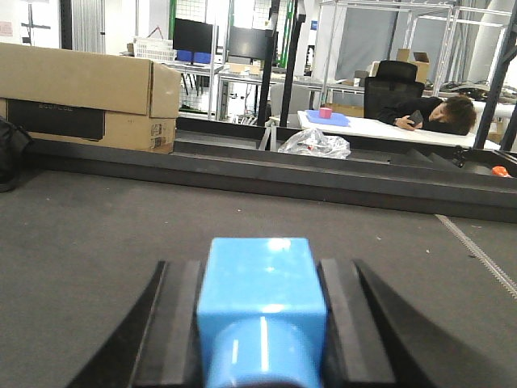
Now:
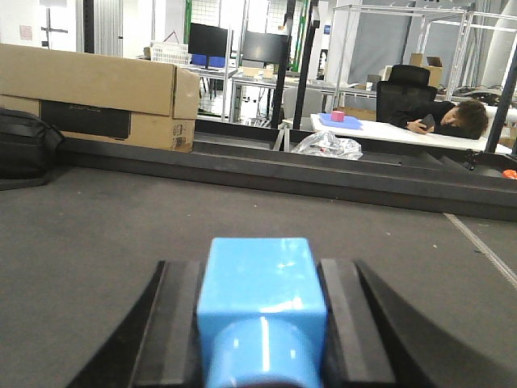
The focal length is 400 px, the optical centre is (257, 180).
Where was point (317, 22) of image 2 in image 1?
[303, 16]
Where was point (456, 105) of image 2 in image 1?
[444, 101]
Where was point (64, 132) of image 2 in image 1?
[32, 134]
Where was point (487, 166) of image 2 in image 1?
[476, 163]
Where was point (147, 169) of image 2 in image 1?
[124, 172]
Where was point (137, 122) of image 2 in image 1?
[112, 122]
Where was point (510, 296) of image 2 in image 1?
[508, 305]
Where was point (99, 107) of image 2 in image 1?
[71, 106]
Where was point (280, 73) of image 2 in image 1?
[266, 69]
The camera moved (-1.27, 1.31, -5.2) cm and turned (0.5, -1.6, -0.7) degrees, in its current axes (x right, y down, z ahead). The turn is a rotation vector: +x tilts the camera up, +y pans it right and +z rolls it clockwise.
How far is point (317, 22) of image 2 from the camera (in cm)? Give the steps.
Match in image 1: (303, 16)
Lens distortion: small
With the camera's turn undone = (303, 16) rotated by (-0.5, 1.6, 0.7) degrees = (316, 20)
Disparity in y = 20 - 22 = -2 px, too small to triangulate
Depth by eye ~ 180.4 cm
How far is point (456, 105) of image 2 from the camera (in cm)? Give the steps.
Match in image 1: (444, 101)
Lens distortion: small
With the camera's turn undone = (444, 101) rotated by (-0.5, 1.6, 0.7) degrees = (458, 106)
Disparity in x = 458 - 456 = 2 px, too small to triangulate
Depth by eye ~ 241.7 cm
